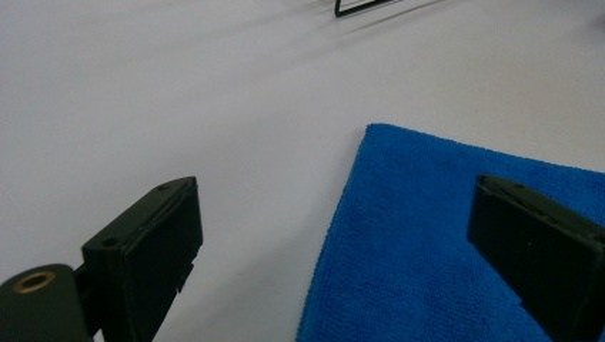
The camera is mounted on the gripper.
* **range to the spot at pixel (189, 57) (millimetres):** 231
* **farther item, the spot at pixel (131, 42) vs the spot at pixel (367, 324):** spot at pixel (131, 42)
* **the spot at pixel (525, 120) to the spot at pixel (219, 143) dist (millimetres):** 222
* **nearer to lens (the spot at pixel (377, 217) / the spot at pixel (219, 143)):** spot at pixel (377, 217)
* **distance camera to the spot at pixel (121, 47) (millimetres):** 229
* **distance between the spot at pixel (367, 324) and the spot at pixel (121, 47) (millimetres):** 247
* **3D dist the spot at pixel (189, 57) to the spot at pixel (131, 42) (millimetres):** 48
